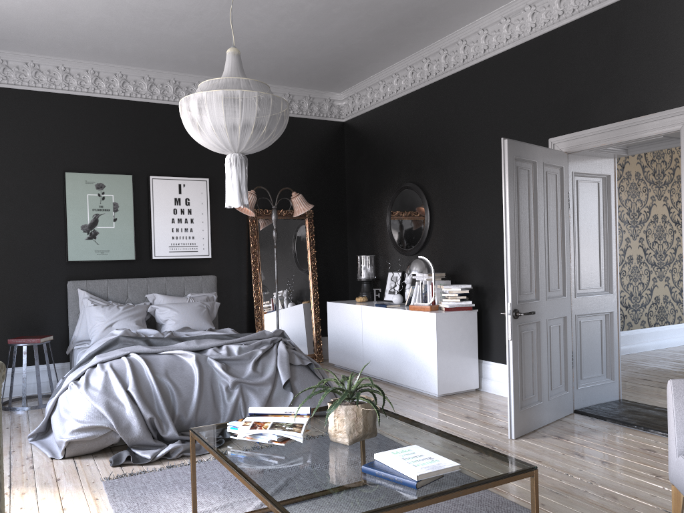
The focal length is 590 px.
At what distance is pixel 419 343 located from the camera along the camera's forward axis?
20.7 ft

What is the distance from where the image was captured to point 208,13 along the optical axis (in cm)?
579

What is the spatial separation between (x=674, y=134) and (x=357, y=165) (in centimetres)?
466

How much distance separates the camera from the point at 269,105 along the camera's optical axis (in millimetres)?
4010

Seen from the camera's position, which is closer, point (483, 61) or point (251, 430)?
point (251, 430)

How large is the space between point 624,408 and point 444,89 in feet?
12.8

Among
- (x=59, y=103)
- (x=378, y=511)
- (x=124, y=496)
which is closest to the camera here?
(x=378, y=511)

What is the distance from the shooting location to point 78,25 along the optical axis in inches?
237

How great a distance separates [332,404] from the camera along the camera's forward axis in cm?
285

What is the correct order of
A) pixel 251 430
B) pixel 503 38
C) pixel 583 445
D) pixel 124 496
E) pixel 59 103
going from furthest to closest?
pixel 59 103 > pixel 503 38 > pixel 583 445 > pixel 124 496 > pixel 251 430

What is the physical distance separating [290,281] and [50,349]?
10.4 ft

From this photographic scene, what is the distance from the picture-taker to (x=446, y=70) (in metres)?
6.75

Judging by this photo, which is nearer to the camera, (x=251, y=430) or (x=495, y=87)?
(x=251, y=430)

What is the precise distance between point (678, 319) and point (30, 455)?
884cm

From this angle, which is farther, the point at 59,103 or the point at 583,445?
the point at 59,103

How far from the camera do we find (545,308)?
16.5 ft

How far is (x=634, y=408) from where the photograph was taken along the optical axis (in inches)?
213

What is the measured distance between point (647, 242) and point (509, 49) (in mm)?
4342

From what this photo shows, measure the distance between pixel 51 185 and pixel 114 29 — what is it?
2.02 m

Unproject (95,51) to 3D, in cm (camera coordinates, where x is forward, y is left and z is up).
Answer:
(673, 281, 247)

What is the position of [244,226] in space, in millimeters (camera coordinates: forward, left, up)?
(8128, 1343, 571)

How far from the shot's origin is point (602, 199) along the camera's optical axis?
5.70 m

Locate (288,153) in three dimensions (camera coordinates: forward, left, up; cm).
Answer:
(845, 77, 164)
